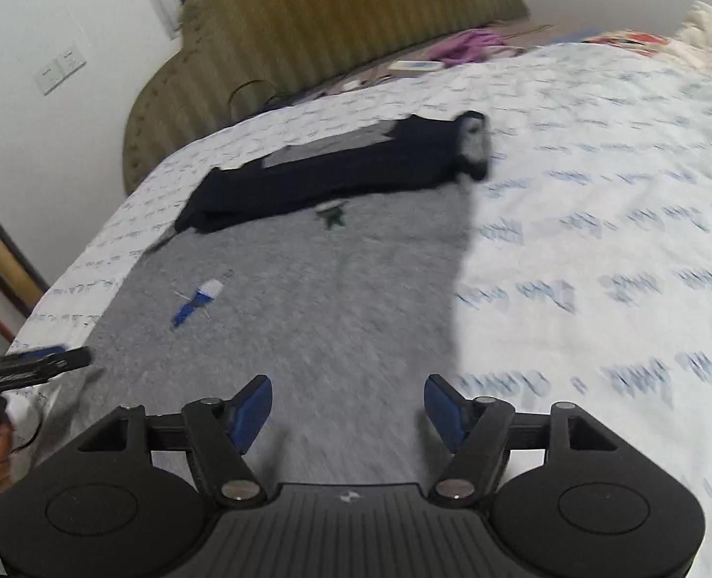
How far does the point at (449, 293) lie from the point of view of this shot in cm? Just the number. 23.4
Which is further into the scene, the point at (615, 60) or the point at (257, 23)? point at (257, 23)
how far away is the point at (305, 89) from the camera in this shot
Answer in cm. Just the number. 113.3
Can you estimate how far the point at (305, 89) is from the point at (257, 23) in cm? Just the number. 30.3
